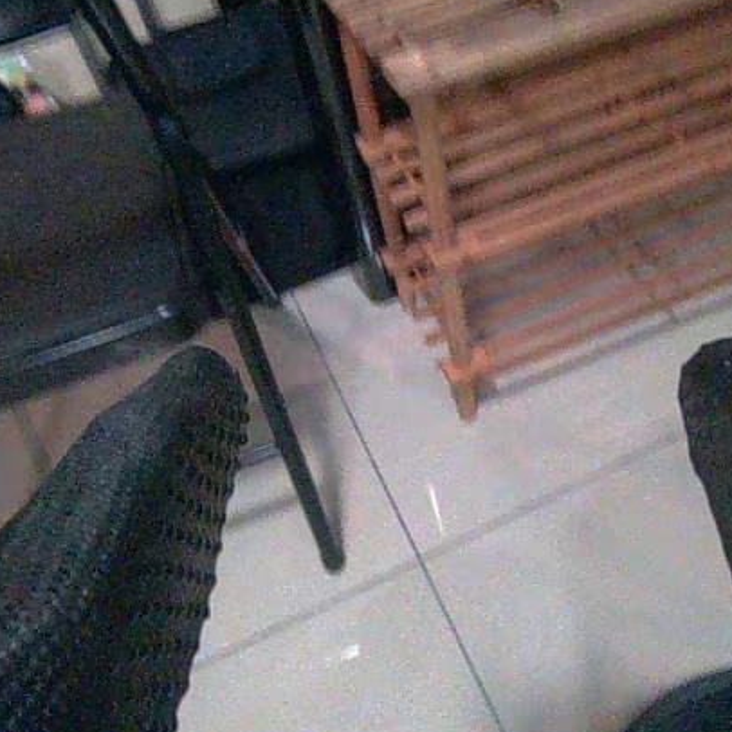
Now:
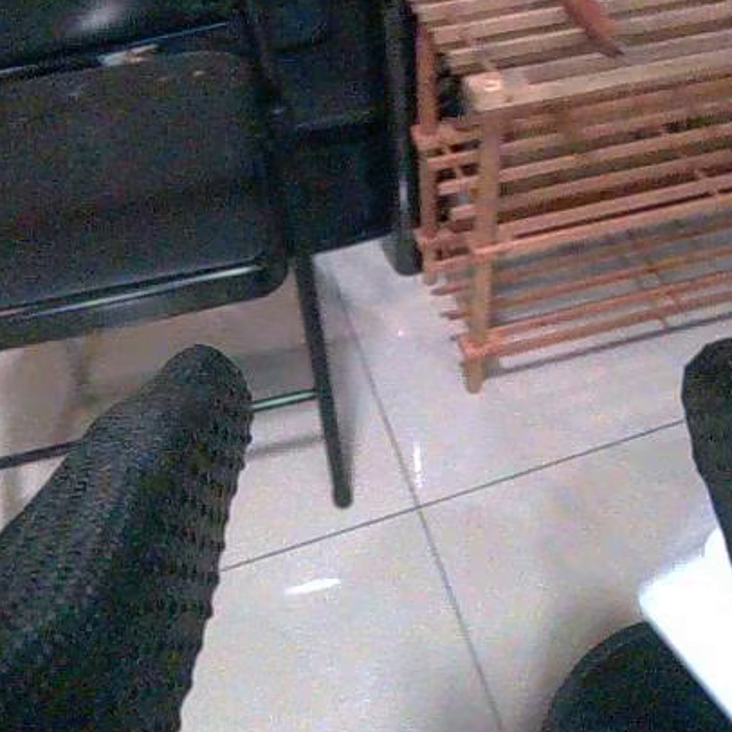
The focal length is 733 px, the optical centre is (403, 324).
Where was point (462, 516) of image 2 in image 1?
[472, 564]
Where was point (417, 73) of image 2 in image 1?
[350, 79]
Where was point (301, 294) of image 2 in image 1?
[241, 340]
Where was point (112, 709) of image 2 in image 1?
on the gripper
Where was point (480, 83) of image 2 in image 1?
[401, 62]
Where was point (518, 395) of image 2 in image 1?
[519, 417]
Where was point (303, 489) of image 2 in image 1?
[287, 558]
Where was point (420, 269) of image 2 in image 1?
[396, 294]
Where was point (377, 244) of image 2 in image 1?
[346, 274]
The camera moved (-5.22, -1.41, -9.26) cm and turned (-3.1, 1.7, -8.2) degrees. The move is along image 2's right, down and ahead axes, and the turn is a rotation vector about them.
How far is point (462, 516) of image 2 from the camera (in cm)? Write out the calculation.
Same point in image 1: (472, 564)
Lens distortion: small
With the camera's turn undone = (472, 564) rotated by (3.1, -1.7, 8.2) degrees = (418, 526)
Shift in x = 418 - 462 = -44 px
Pixels from centre = 418 - 403 = 15 px
Depth = (focal length * move right - pixels from centre * move ahead) / shift = (733 * (-5.22) - 15 * (-9.26)) / (-44) = (-3826.26 - (-138.9)) / (-44) = -3687.36 / (-44) = 83.8 cm
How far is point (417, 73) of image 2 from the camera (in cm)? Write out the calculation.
Same point in image 1: (350, 79)
Lens distortion: small
With the camera's turn undone = (350, 79) rotated by (3.1, -1.7, 8.2) degrees = (366, 27)
Shift in x = 366 - 417 = -51 px
Pixels from centre = 366 - 403 = -37 px
Depth = (focal length * move right - pixels from centre * move ahead) / shift = (733 * (-5.22) - (-37) * (-9.26)) / (-51) = (-3826.26 - 342.62) / (-51) = -4168.88 / (-51) = 81.7 cm
